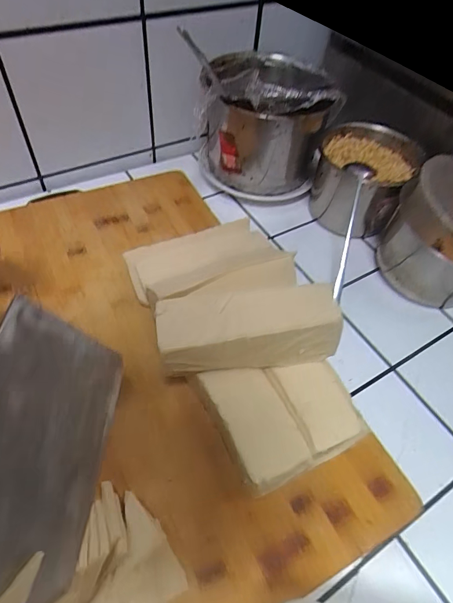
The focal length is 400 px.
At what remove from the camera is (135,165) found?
55.3 cm

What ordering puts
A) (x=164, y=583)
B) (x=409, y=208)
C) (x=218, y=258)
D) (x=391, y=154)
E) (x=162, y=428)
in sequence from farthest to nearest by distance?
(x=391, y=154) → (x=409, y=208) → (x=218, y=258) → (x=162, y=428) → (x=164, y=583)

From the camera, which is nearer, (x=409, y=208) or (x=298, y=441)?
(x=298, y=441)

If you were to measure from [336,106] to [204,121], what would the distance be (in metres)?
0.152

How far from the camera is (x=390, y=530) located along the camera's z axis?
0.277 m

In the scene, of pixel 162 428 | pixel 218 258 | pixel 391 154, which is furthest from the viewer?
pixel 391 154

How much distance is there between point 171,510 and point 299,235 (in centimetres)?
33.9

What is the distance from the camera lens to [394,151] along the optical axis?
1.571 feet

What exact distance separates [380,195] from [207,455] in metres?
0.325

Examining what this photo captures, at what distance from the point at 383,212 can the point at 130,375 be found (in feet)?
1.073

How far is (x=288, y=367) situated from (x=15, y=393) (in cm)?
18.2

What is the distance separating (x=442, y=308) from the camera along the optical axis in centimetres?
42.8

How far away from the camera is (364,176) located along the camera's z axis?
1.392ft

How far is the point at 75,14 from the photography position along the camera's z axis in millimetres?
346

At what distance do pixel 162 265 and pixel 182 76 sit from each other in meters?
0.413

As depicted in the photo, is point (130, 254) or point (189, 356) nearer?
point (189, 356)

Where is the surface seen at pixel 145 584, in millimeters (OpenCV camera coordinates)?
(-47, 165, 231)

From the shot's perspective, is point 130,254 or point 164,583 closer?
point 164,583

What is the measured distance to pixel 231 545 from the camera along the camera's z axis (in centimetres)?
26.2

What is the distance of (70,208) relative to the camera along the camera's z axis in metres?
0.446

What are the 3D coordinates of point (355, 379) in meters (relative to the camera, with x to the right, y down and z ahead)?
(0.119, 0.073, 0.369)

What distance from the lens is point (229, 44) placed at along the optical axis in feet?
1.906

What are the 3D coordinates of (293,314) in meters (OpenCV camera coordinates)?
(0.047, 0.009, 0.277)
